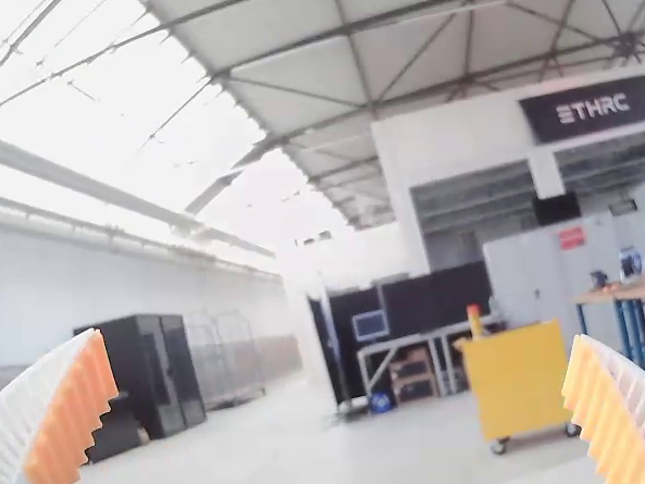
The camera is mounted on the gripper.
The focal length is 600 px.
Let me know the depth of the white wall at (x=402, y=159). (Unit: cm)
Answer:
About 835.9 cm.
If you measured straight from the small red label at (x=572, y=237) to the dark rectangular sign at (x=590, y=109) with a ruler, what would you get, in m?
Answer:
Roughly 1.951 m in a straight line.
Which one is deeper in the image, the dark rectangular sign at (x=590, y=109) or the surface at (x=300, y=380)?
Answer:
The surface at (x=300, y=380) lies farther out.
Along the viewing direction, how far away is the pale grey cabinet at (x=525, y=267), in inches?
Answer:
About 283.0 in.
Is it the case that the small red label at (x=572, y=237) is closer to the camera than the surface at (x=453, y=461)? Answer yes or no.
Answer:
no
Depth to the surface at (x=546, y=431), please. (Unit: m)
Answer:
4.016 m.
